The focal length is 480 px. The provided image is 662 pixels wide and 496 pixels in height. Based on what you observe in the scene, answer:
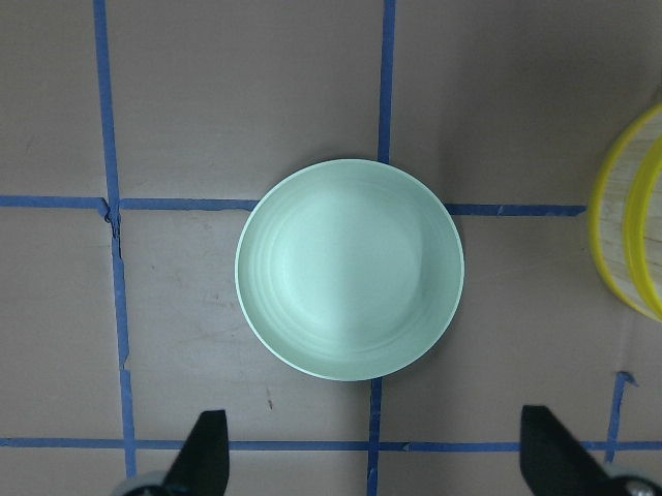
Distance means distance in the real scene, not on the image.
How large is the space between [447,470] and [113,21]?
52.1 cm

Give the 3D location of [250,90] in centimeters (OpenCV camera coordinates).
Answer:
(-7.2, -13.8, 41.5)

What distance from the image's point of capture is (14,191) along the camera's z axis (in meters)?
0.427

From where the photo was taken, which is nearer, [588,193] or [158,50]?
[158,50]

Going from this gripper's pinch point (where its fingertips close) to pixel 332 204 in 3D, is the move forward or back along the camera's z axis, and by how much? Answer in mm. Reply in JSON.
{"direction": "forward", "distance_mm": 265}

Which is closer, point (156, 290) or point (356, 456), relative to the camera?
point (156, 290)

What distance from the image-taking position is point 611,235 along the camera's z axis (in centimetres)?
41.4

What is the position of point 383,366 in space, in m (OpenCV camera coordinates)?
(0.046, 0.108, 0.443)

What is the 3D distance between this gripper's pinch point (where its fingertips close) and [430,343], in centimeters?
28.2

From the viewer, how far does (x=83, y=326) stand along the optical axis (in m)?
0.452

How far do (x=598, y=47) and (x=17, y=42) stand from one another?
49.6 cm

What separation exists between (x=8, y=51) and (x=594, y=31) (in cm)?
49.9

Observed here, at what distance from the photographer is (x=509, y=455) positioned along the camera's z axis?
48.5 centimetres

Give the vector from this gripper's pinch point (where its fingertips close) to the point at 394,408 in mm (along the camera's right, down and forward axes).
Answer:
(48, 100, 314)

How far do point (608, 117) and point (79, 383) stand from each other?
0.550 metres

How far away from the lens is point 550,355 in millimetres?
465

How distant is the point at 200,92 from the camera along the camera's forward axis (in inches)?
16.32

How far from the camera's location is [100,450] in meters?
0.477

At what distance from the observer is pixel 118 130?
0.420 meters

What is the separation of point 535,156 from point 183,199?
318 mm

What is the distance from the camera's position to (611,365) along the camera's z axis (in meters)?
0.468

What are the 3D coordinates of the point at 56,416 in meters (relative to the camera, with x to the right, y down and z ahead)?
(-0.272, 0.164, 0.469)

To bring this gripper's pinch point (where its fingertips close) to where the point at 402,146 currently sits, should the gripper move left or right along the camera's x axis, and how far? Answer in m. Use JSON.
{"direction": "right", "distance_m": 0.049}

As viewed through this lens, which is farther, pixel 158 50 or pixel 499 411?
pixel 499 411

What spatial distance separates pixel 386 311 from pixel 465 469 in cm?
19.0

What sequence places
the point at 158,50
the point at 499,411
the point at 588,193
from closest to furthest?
the point at 158,50, the point at 588,193, the point at 499,411

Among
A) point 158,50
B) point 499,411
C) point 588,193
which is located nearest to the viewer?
point 158,50
